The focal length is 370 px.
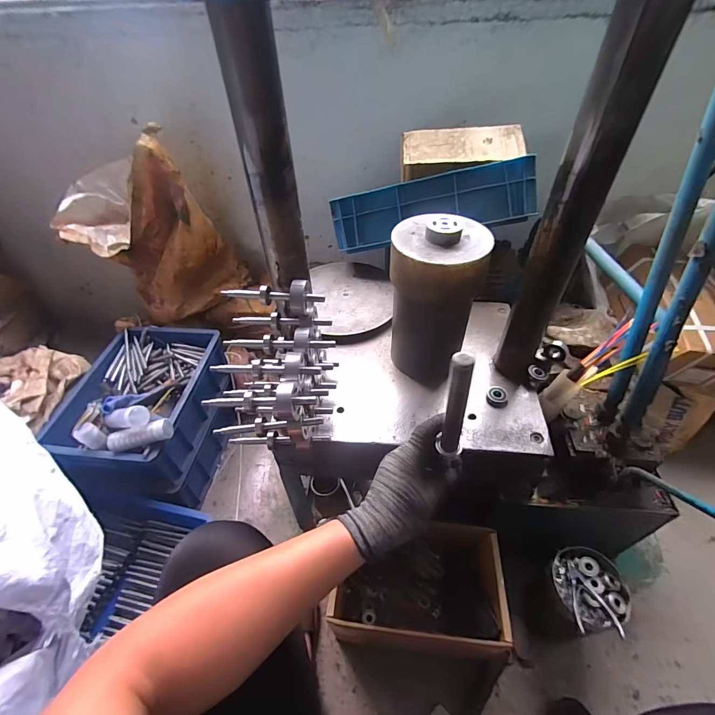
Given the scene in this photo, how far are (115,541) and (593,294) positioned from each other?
4.599ft

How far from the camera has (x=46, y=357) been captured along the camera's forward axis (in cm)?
95.8

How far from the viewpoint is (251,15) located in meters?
0.374

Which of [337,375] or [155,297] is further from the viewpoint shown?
[155,297]

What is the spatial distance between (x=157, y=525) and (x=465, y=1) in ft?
4.464

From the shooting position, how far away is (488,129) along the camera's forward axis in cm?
80.0

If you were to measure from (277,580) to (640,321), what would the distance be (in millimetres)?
652

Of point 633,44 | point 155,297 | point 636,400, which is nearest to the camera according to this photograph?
point 633,44

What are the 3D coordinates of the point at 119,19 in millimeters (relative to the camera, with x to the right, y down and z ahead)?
(-560, -797, 877)

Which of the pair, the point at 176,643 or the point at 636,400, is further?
the point at 636,400

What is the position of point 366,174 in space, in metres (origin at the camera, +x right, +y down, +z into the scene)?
(0.027, -0.522, 1.063)

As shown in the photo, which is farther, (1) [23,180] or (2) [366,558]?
(1) [23,180]

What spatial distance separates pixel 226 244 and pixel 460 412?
104.2cm

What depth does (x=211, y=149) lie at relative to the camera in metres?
1.060

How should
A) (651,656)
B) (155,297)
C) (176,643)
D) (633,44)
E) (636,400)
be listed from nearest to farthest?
(176,643) → (633,44) → (636,400) → (651,656) → (155,297)

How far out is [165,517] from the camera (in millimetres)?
871

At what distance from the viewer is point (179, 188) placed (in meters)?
0.972

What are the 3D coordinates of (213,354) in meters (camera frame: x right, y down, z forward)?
(-0.394, -0.008, 1.018)

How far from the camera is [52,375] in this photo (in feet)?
3.042

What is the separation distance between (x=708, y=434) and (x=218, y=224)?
64.36 inches

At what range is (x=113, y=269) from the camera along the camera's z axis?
5.091 ft

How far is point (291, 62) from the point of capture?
0.898 m

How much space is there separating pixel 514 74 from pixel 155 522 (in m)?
1.353
